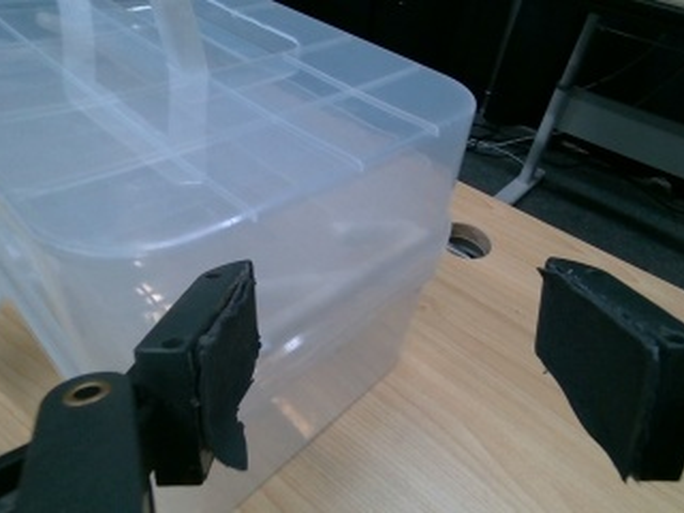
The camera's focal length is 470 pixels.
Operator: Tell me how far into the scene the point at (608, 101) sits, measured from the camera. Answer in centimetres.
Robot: It's about 143.8 centimetres away.
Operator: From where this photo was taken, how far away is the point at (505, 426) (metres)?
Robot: It's about 0.282 metres away.
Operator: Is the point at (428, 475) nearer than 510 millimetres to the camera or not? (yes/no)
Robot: Yes.
